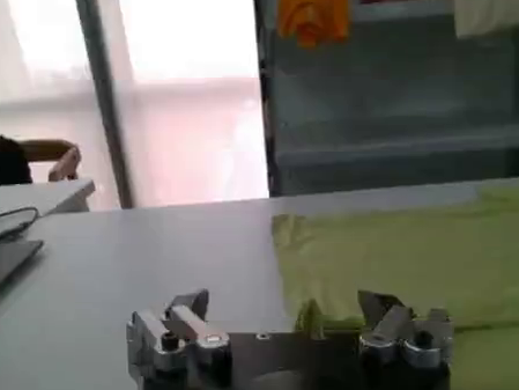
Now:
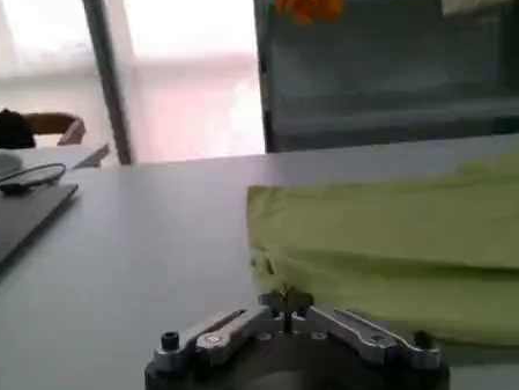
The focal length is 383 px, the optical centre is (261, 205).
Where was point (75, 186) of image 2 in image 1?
[40, 243]
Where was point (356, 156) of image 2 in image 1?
[369, 204]
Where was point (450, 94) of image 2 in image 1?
[463, 120]
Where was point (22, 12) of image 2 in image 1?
[20, 37]
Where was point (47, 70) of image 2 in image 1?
[45, 95]
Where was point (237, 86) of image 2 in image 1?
[238, 113]
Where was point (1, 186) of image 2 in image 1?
out of view
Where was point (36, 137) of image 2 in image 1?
[31, 165]
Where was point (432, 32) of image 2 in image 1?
[443, 56]
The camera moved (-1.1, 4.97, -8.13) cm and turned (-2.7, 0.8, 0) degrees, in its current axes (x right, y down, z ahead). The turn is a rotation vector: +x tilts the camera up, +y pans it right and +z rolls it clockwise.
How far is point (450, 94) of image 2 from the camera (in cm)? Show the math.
Match in image 1: (463, 120)
Lens distortion: small
With the camera's turn undone = (463, 120) rotated by (2.7, -0.8, 0) degrees = (459, 102)
Shift in x = 459 - 450 = 9 px, too small to triangulate
Estimated depth ~ 133.0 cm
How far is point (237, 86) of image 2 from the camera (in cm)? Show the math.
Match in image 1: (238, 113)
Lens distortion: small
With the camera's turn undone = (238, 113) rotated by (2.7, -0.8, 0) degrees = (232, 94)
Shift in y = 94 - 86 = 8 px, too small to triangulate
Estimated depth ~ 168.4 cm
